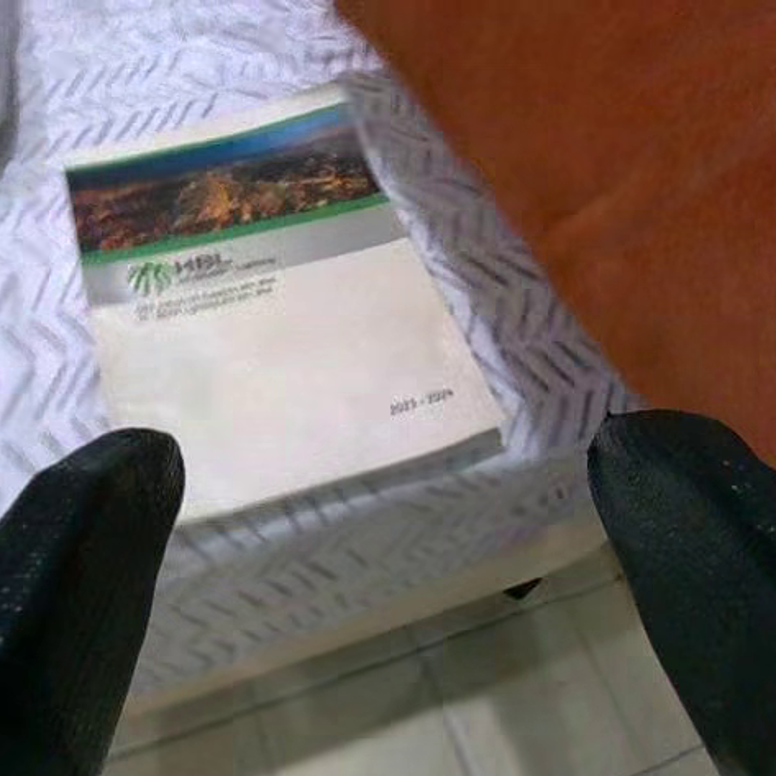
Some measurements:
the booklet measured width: 200 mm
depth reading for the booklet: 388 mm
